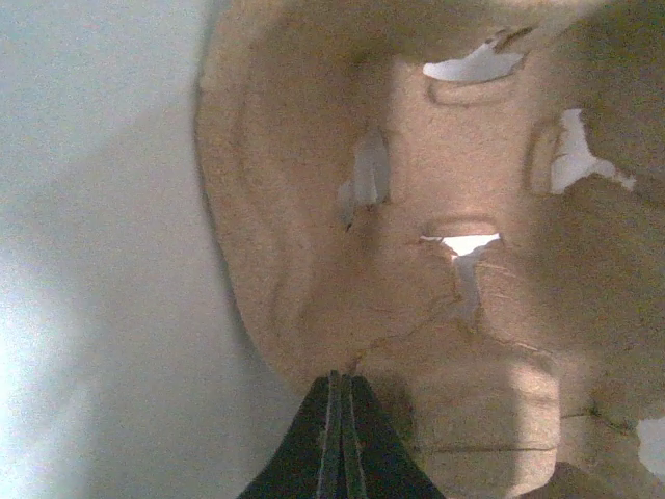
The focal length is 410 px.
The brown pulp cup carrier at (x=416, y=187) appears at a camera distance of 13.1 centimeters.
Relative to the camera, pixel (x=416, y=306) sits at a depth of 13.0 centimeters.
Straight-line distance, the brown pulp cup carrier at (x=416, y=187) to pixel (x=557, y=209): 5.5 centimeters.
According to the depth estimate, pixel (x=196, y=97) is 8.8 centimeters from the camera.
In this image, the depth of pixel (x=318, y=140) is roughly 11.2 centimeters.
